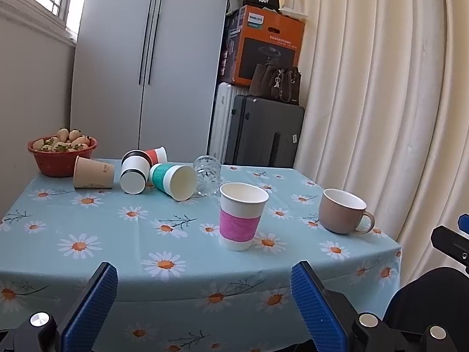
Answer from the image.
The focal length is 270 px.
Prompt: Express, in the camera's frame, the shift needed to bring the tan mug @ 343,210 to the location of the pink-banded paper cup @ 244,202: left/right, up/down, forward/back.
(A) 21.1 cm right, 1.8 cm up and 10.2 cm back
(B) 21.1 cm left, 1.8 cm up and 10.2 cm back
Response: B

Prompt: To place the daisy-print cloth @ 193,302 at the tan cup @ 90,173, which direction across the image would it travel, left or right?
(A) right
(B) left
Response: B

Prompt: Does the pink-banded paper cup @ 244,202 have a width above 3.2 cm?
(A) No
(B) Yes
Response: B

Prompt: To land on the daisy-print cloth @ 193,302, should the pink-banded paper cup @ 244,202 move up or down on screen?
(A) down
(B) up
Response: A

